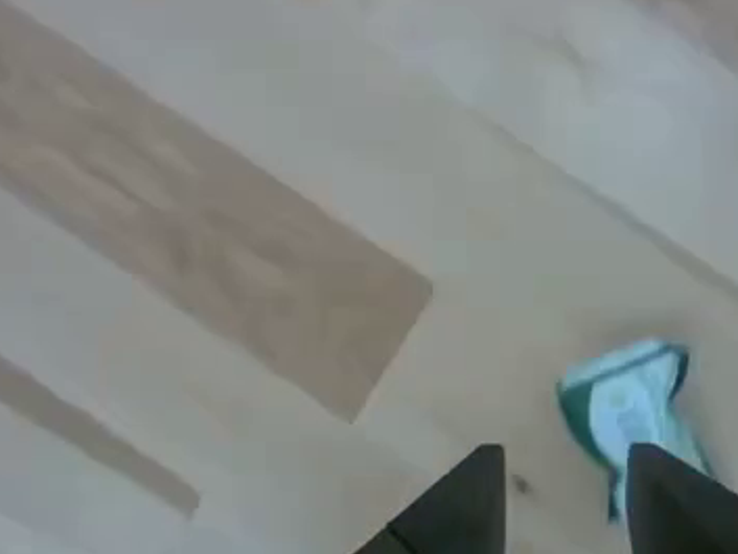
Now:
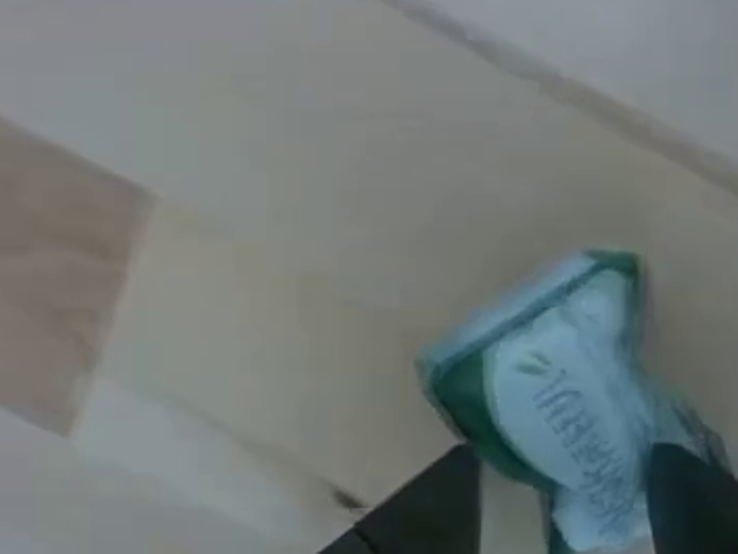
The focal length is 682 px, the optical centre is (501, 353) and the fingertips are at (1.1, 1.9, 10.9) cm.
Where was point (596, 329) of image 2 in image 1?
[657, 383]
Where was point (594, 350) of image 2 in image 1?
[654, 395]
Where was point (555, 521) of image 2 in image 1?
[612, 494]
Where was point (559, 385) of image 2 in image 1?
[631, 411]
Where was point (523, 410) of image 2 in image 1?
[607, 423]
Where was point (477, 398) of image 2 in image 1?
[583, 412]
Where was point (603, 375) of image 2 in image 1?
[655, 409]
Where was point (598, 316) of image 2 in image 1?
[659, 377]
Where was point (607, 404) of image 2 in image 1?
[654, 426]
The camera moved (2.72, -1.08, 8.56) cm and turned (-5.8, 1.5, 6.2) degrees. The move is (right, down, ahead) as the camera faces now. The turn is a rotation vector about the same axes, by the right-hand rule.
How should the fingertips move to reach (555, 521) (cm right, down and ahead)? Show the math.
In image 1: (612, 494)
Lens distortion: small
Corrected for the turn = (612, 494) rotated by (5.8, -1.5, -6.2) degrees = (603, 411)
Parallax in y = 411 - 521 = -110 px
Pixels from centre = 411 - 353 = 58 px
Depth = (focal length * move down - pixels from centre * move ahead) / parallax = (682 * (-1.08) - 58 * 8.56) / (-110) = (-736.56 - 496.48) / (-110) = -1233.04 / (-110) = 11.2 cm
Right of the camera = (x - centre x) * depth / focal length = (555 - 501) * 11.2 / 682 = 0.9 cm
Down from the camera = (y - centre y) * depth / focal length = (521 - 353) * 11.2 / 682 = 2.8 cm
From the fingertips = (right, down, depth) - fingertips = (0.9, 2.8, 11.2) - (1.1, 1.9, 10.9) = (-0.2, 0.9, 0.3) cm
Is that point where the fingertips would close? yes
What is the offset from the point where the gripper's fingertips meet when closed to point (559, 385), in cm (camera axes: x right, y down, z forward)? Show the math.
In image 1: (631, 411)
Lens distortion: small
Corrected for the turn = (631, 411) rotated by (5.8, -1.5, -6.2) degrees = (614, 329)
Parallax in y = 329 - 385 = -56 px
Pixels from centre = 329 - 353 = -24 px
Depth = (focal length * move down - pixels from centre * move ahead) / parallax = (682 * (-1.08) - (-24) * 8.56) / (-56) = (-736.56 - (-205.44)) / (-56) = -531.12 / (-56) = 9.5 cm
Right of the camera = (x - centre x) * depth / focal length = (559 - 501) * 9.5 / 682 = 0.8 cm
Down from the camera = (y - centre y) * depth / focal length = (385 - 353) * 9.5 / 682 = 0.4 cm
From the fingertips = (right, down, depth) - fingertips = (0.8, 0.4, 9.5) - (1.1, 1.9, 10.9) = (-0.3, -1.5, -1.4) cm
Is that point where the fingertips would close? no
